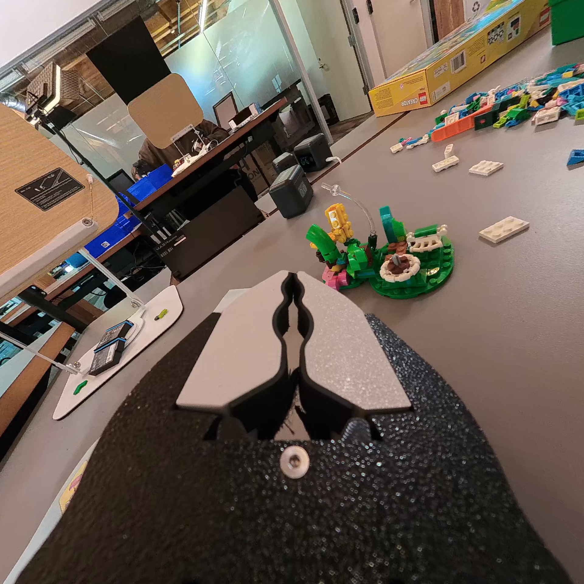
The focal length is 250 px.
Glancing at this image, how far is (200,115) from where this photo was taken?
1.42 meters

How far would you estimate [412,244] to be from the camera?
20.4 centimetres

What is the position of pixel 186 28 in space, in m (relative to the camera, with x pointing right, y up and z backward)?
(-1.238, 3.109, -2.887)

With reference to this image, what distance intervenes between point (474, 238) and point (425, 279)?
6.0 cm

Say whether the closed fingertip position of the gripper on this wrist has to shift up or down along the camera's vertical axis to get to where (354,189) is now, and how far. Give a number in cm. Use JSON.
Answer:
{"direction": "up", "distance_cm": 15.1}

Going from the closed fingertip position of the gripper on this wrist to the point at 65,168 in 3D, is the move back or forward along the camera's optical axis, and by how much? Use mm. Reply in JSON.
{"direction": "forward", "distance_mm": 232}

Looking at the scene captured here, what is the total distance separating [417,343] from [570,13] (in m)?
0.55

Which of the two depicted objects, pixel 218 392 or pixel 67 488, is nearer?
pixel 218 392

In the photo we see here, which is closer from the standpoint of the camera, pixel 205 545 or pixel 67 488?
pixel 205 545

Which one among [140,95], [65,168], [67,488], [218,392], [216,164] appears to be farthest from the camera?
[216,164]

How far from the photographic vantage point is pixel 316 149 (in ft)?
1.72

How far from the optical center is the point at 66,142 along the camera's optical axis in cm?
119.3

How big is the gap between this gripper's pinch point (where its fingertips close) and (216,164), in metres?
1.77

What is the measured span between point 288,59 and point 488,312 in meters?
4.48

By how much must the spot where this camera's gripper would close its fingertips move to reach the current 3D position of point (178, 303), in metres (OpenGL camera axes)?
(-0.188, -0.029, -0.260)

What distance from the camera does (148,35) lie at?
1118 millimetres

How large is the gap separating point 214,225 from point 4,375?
1.687ft

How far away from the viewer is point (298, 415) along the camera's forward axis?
0.538 feet

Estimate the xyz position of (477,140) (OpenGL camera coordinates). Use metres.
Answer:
(0.225, 0.184, -0.298)

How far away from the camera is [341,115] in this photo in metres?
4.65

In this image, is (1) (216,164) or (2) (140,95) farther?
(1) (216,164)

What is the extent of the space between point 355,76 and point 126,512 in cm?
523.5

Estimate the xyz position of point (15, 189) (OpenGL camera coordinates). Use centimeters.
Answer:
(-37.6, 13.9, -33.4)

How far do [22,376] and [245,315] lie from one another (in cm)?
57.9

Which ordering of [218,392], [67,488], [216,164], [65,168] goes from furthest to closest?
[216,164], [65,168], [67,488], [218,392]

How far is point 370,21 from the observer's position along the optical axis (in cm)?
338.9

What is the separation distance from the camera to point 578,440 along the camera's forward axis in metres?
0.10
